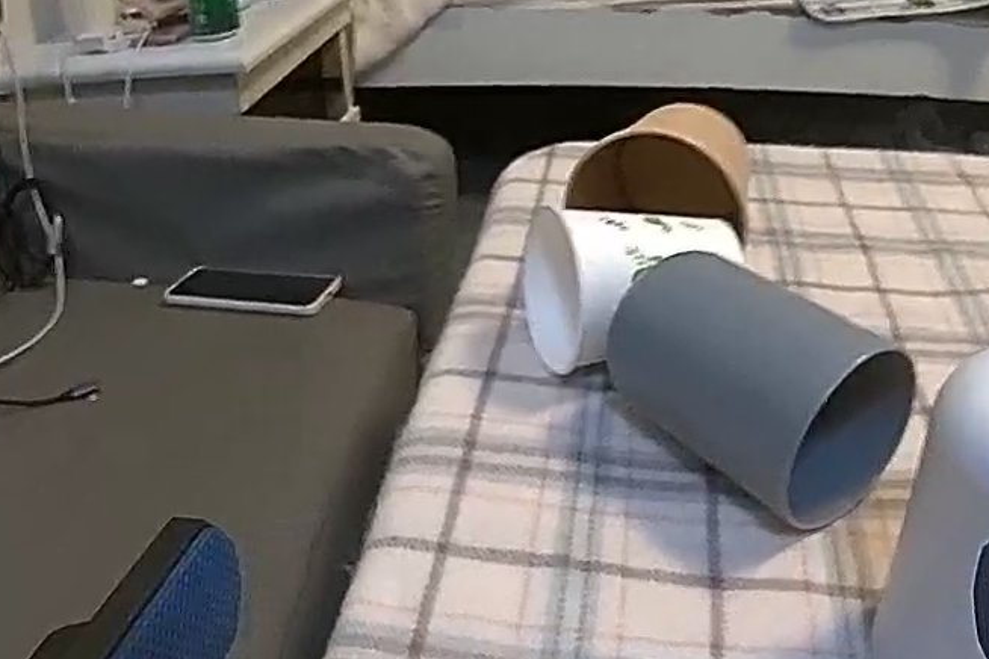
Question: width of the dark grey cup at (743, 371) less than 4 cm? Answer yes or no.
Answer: No.

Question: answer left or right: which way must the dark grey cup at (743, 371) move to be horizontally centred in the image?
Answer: Left.

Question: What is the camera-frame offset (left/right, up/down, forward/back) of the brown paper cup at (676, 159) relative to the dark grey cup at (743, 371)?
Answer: 1.2 cm to the left, 8.6 cm up, 13.1 cm forward.

